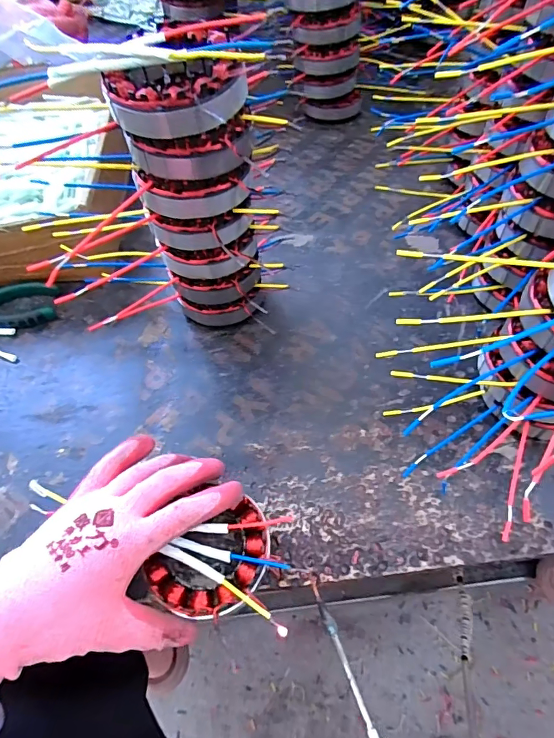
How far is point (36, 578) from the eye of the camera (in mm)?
238

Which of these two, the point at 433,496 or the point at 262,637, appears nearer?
the point at 433,496

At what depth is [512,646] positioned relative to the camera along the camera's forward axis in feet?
2.431

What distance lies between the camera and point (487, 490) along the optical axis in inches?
13.44

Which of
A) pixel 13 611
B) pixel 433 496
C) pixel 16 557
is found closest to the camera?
pixel 13 611

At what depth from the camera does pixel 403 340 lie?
423mm

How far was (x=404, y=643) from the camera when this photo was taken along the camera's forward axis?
0.758 meters

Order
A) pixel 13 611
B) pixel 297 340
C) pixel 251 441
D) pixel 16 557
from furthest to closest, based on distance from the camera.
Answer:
pixel 297 340 → pixel 251 441 → pixel 16 557 → pixel 13 611

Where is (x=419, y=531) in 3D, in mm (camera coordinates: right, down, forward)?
(106, 121, 328)

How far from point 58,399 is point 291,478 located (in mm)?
227

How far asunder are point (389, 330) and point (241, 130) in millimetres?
225

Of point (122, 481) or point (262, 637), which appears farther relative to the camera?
point (262, 637)

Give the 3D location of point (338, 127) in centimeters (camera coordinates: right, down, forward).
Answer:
(8.9, -35.2, 64.4)

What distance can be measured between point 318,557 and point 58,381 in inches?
11.19

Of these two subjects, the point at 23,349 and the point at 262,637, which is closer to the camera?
the point at 23,349

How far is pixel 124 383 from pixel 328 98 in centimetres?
49.7

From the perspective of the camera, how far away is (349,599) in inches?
26.45

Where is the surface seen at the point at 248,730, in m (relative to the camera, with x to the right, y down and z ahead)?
(-0.046, 0.583, 0.712)

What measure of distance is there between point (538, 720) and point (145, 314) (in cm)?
84.4

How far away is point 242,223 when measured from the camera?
0.354 m

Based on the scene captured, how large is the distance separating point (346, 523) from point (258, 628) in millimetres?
570

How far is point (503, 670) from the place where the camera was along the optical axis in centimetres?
72.6

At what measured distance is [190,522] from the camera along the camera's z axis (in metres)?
0.280
